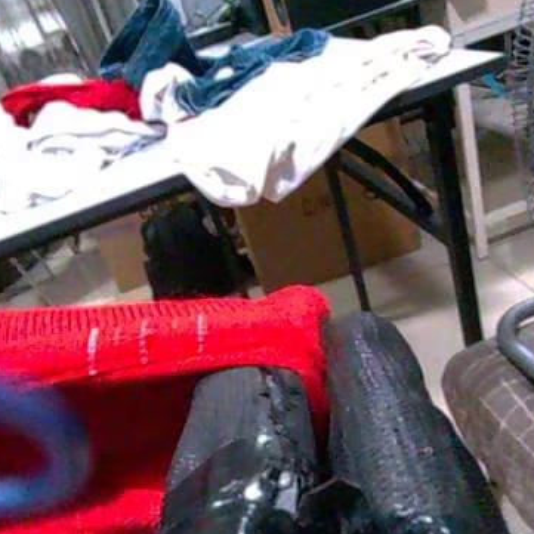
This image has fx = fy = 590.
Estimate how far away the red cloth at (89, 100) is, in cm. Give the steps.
True size ≈ 18.7 cm
Opposite edges: (3, 106), (138, 97)
Apparent size = √((138 - 3)² + (106 - 97)²) = 135 px
Distance = focal length × true size / apparent size = 590 × 18.7 / 135 = 81.7 cm
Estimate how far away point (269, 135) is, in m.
0.647
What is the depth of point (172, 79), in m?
0.800
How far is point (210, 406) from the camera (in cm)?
7.0
